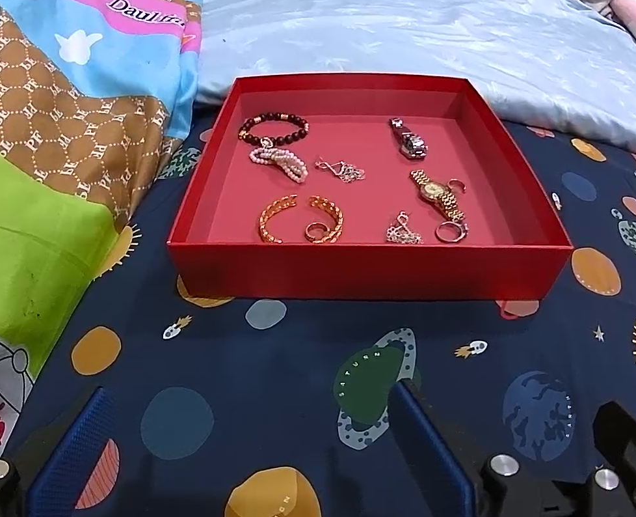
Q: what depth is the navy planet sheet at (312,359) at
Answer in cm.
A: 22.1
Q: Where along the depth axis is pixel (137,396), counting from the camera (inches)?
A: 8.0
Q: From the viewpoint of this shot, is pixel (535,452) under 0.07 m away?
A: no
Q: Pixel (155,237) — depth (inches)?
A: 11.5
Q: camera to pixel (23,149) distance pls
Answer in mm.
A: 243
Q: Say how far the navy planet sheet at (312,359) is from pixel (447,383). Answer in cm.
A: 7.8
